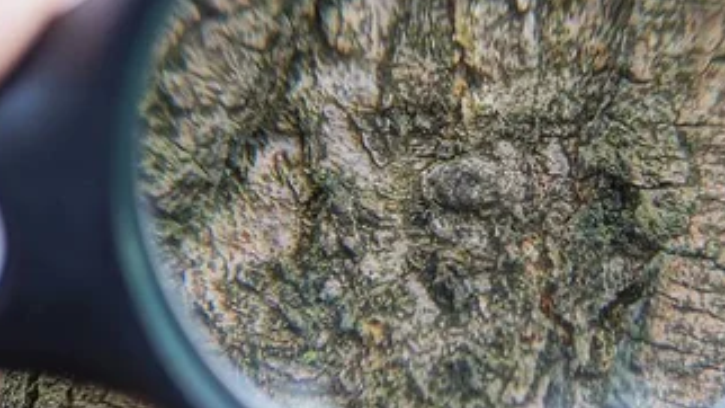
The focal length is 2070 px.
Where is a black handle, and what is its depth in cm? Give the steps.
Location: (57, 210)
Edge pixels: (43, 368), (70, 12)
Apparent span = √((70 − 43)² + (368 − 12)²) = 357 px
Physical span ≈ 3.6 cm
Distance from the camera = focal length × physical span / apparent span = 2070 × 3.6 / 357 = 20.9 cm
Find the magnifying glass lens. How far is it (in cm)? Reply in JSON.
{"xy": [489, 154], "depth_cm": 22.6}
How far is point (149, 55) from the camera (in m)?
0.21
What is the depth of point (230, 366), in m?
0.22
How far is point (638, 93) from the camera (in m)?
0.22
